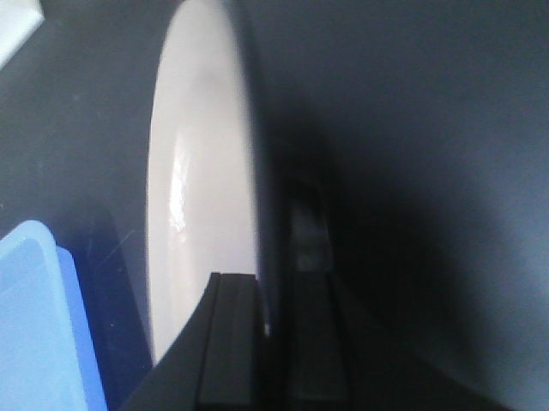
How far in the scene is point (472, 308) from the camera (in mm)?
197

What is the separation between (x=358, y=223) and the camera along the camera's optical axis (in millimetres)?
224

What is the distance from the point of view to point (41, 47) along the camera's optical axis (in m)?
0.43

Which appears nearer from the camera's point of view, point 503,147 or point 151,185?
point 503,147

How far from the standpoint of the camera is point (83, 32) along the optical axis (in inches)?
15.69

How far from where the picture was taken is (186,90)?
0.677ft

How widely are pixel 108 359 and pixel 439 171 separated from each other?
10.42 inches

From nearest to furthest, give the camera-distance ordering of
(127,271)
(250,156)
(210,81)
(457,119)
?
(250,156) < (210,81) < (457,119) < (127,271)

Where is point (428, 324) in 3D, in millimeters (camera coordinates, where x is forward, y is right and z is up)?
(203, 74, -64)

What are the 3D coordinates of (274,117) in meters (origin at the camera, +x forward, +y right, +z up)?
(0.264, 0.001, 0.046)

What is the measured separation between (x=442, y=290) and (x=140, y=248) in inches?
8.38

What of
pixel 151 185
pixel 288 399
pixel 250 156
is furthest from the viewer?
pixel 151 185

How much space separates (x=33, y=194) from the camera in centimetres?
40.1

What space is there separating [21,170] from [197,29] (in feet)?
1.08

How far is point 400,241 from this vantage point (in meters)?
0.21

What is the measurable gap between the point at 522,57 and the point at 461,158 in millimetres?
56

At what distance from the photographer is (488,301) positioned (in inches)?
7.65

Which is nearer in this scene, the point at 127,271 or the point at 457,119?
the point at 457,119

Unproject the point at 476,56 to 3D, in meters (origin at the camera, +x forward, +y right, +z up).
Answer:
(0.214, 0.102, 0.068)

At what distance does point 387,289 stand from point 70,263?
0.753 feet

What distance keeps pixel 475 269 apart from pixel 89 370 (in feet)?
0.80

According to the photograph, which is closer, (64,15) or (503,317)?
(503,317)

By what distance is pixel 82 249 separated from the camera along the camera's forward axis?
0.35 meters
